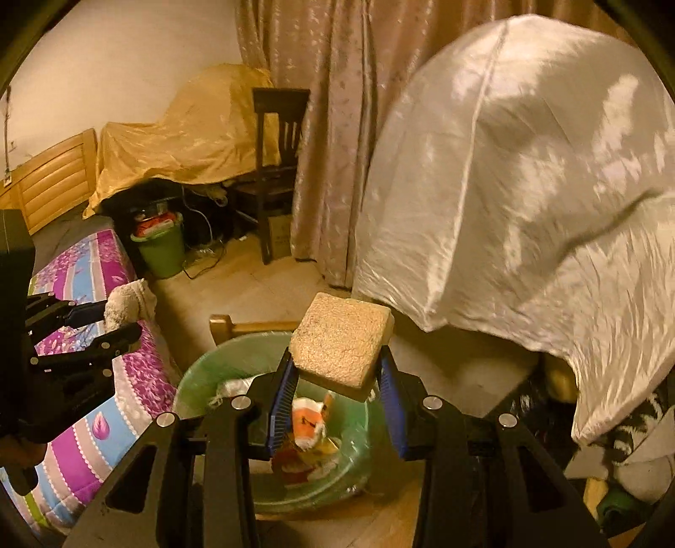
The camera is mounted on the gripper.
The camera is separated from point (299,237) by 139.3cm.
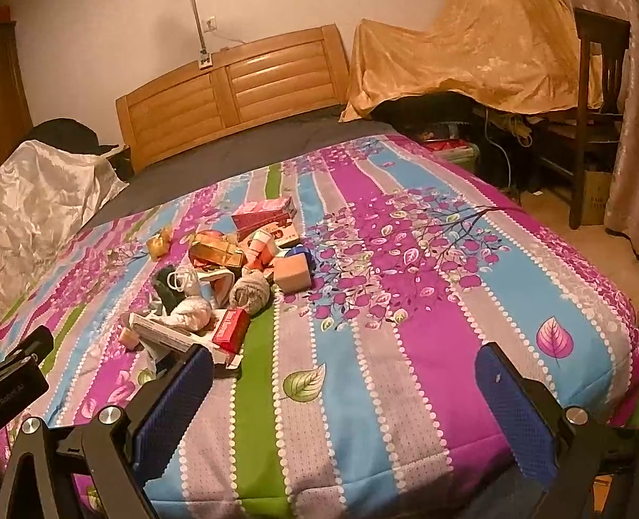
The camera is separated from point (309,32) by 163.5cm.
